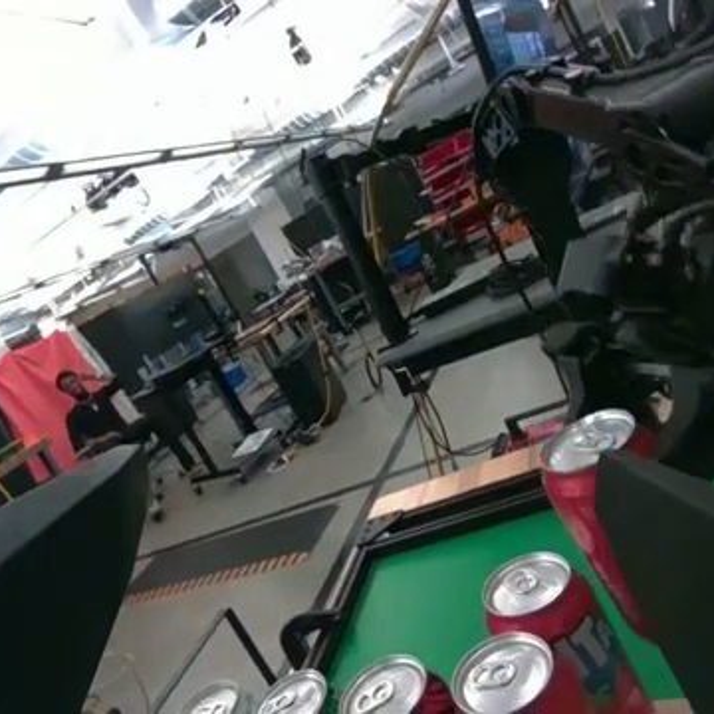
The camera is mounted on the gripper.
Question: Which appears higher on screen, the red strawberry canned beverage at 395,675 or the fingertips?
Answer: The fingertips are higher in the image.

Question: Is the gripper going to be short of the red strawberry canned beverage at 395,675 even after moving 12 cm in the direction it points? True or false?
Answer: true

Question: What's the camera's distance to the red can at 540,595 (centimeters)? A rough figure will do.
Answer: The photo places the red can at 540,595 at a depth of 36 cm.

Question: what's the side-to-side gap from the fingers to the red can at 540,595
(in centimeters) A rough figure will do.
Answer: With respect to the gripper tips, the lateral displacement of the red can at 540,595 is 11 cm to the right.

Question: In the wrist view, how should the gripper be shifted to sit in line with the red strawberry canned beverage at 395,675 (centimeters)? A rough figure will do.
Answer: Lining the jaws up with the red strawberry canned beverage at 395,675 requires a translation of 3 cm to the right and 23 cm down.

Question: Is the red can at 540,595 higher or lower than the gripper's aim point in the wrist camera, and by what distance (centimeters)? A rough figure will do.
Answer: To line the gripper up with the red can at 540,595 in its own frame, it must move 19 cm down.

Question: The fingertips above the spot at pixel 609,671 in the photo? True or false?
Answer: True.

